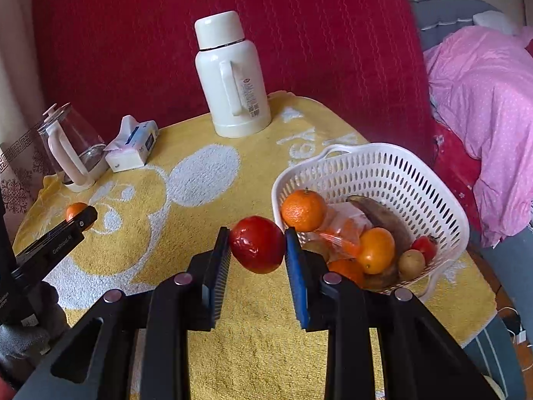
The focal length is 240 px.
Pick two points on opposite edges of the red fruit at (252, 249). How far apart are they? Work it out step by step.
True size ≈ 2.6 cm
Endpoints: (238, 262), (278, 227)
Size in the image = √((278 − 238)² + (262 − 227)²) = 53 px
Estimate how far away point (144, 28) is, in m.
0.70
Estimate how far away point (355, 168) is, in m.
0.26
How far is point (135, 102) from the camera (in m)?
0.82
